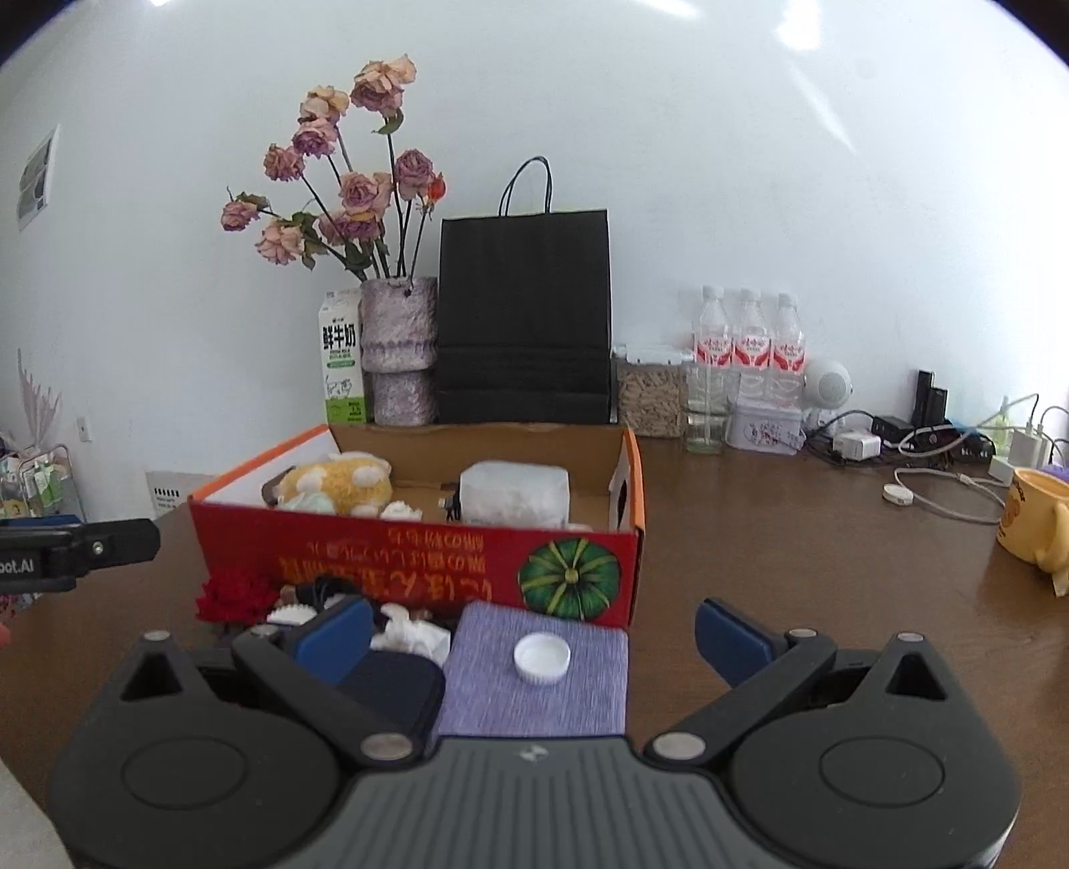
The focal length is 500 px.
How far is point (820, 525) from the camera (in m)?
0.421
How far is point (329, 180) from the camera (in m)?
0.741
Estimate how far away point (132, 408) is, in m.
1.022
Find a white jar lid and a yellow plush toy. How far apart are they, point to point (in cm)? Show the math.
White jar lid: at (543, 656), depth ~ 25.4 cm
Yellow plush toy: at (351, 484), depth ~ 40.6 cm
Difference in the image plane ~ 18.6 cm
Depth difference = 40.6 - 25.4 = 15.2 cm
Distance = sqrt(difference in the image plane**2 + depth difference**2) = sqrt(18.6**2 + 15.2**2) = 24.0 cm
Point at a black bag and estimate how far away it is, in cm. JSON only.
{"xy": [525, 306], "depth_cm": 66.9}
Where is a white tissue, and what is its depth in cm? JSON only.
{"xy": [417, 638], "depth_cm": 24.8}
